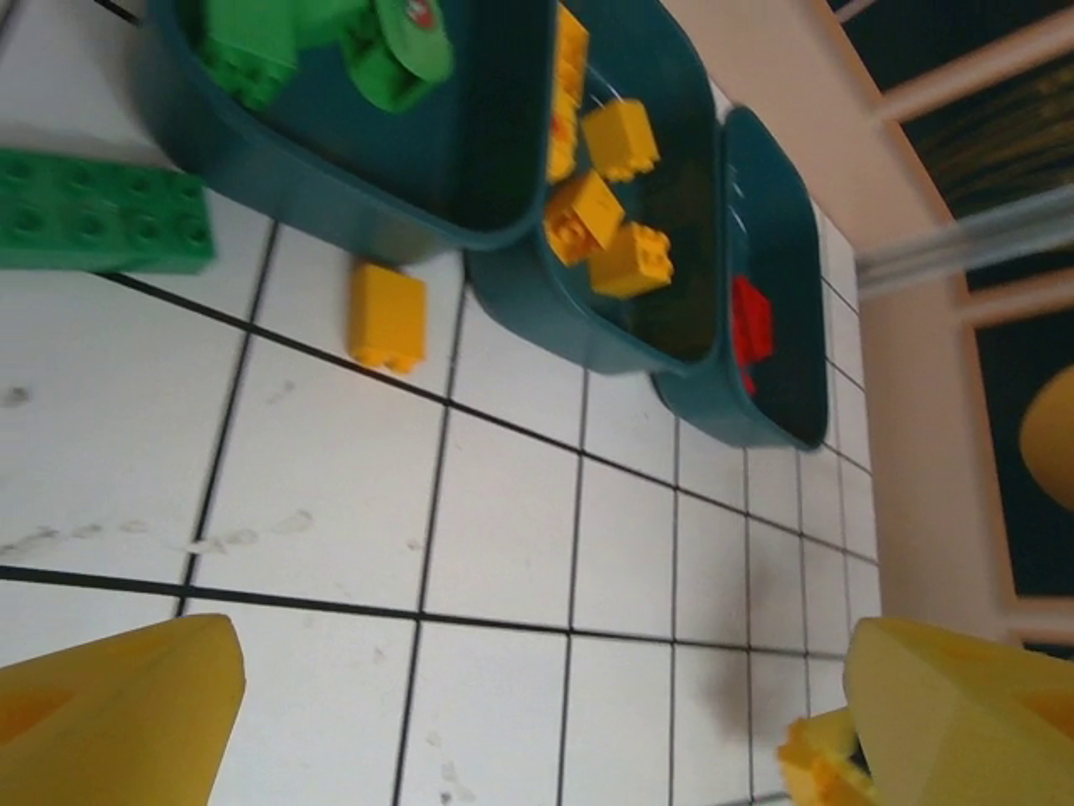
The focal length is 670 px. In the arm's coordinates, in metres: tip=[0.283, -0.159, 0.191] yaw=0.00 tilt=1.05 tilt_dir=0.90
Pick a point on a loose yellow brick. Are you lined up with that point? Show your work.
Loose yellow brick: pixel (386, 316)
Where the gripper would land if it went straight down: (132, 619)
Offset right in the image ≈ 0.077 m
Offset up in the image ≈ 0.124 m
Image right, in the arm's axes = (cos(yaw), sin(yaw)) = (cos(0.00), sin(0.00)) = (1.000, 0.000)
Image up, in the arm's axes = (-sin(yaw), cos(yaw)) = (0.000, 1.000)
Move = offset right × image right + offset up × image up = 0.077 × (1.000, 0.000) + 0.124 × (0.000, 1.000) = (0.077, 0.124) m
Target = tip + move = (0.283, -0.159) + (0.077, 0.124) = (0.360, -0.035) m
Distance to move = √(0.077² + 0.124²) = 0.146 m
Lined up (within 0.02 m)? 0.146 ≥ 0.02, so no
